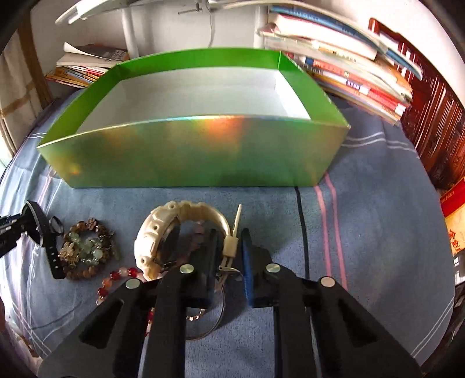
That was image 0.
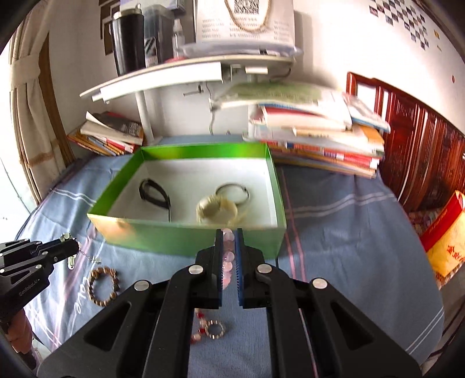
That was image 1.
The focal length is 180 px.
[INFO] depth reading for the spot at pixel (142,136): 50.9 centimeters
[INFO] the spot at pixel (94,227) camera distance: 27.2 centimeters
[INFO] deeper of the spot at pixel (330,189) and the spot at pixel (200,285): the spot at pixel (330,189)
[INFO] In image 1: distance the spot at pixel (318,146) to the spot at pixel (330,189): 8.8 centimeters
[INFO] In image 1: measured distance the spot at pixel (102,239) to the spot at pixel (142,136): 37.0 centimeters
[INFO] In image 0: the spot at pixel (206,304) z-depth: 6.2 centimeters
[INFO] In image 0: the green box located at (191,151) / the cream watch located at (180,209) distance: 3.9 centimeters
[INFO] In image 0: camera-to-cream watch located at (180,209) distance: 11.2 centimeters
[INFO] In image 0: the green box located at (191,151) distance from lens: 11.6 centimeters
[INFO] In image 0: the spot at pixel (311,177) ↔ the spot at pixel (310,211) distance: 2.9 centimeters
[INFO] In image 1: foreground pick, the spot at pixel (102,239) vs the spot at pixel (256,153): the spot at pixel (102,239)
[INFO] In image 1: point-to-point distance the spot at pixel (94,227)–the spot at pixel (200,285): 32.7 centimeters
